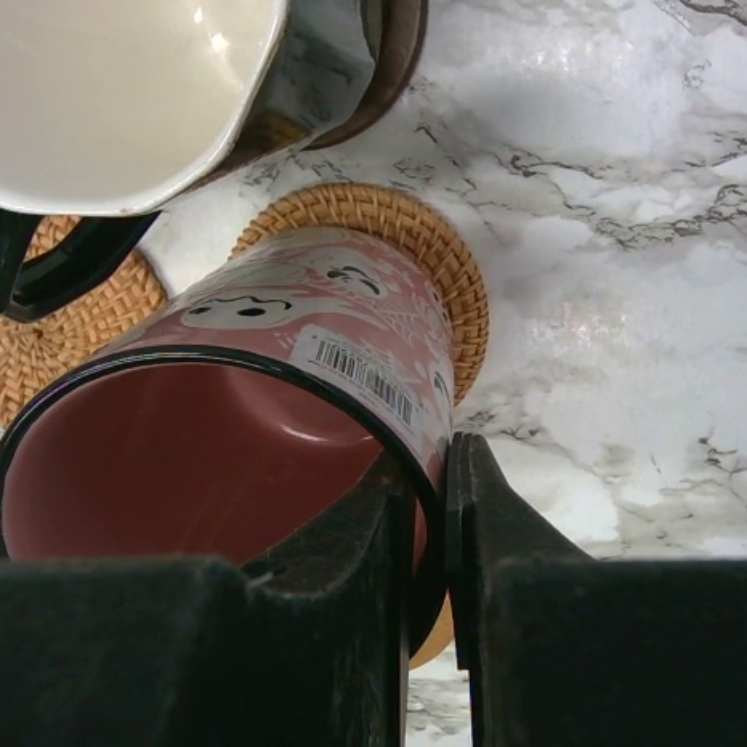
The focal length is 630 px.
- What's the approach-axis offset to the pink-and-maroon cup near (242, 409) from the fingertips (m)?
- 0.035m
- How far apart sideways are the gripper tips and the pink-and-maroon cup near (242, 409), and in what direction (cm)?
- 6.2cm to the left
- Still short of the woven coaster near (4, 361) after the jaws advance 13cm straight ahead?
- no
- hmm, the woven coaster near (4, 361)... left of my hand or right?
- left
